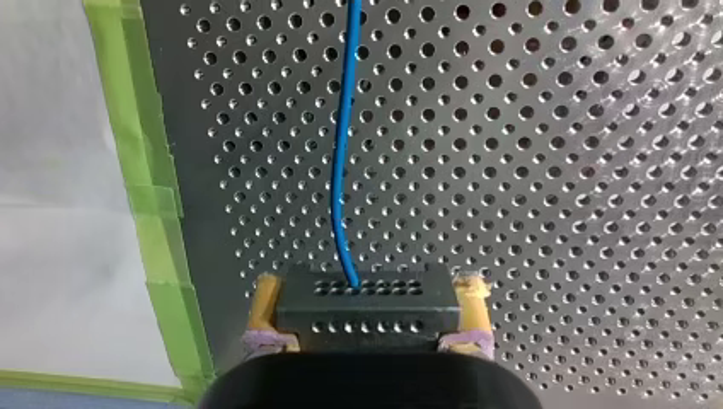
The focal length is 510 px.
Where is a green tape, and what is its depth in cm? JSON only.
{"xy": [132, 106], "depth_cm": 34.7}
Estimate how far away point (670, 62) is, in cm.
27.9
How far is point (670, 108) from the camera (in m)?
0.298
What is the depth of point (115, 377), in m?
0.487
